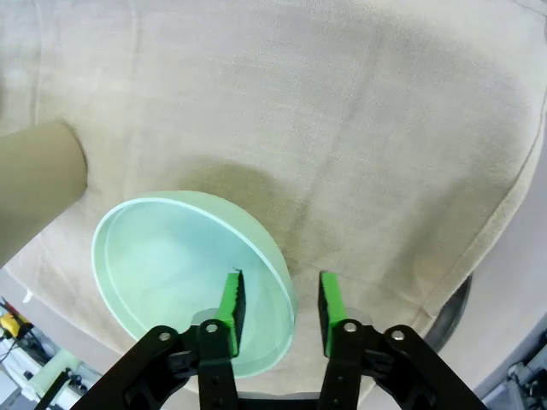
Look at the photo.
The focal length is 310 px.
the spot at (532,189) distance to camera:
13.3 cm
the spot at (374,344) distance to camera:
10.2 cm
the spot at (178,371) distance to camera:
9.5 cm
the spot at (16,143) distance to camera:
13.2 cm
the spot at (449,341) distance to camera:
18.8 cm
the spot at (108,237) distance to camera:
14.8 cm
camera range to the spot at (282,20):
12.7 cm
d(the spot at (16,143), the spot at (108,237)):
8.4 cm
